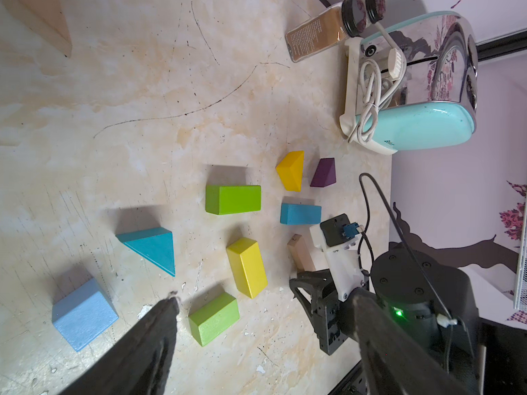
Q1. Working rightmost-first in the camera view, which should be grasped before the other, the small yellow cube at (244, 256) or the light-blue block at (83, 313)?
A1. the small yellow cube

Q2. If the robot exchanged the positions of the small yellow cube at (244, 256) and the light-blue block at (83, 313), would the light-blue block at (83, 313) appear on the right or left of the small yellow cube at (244, 256)?
A2. right

Q3. If you ran a tape measure from the lens to each object, which of the small yellow cube at (244, 256) or the light-blue block at (83, 313) would give the smaller reading?
A3. the light-blue block

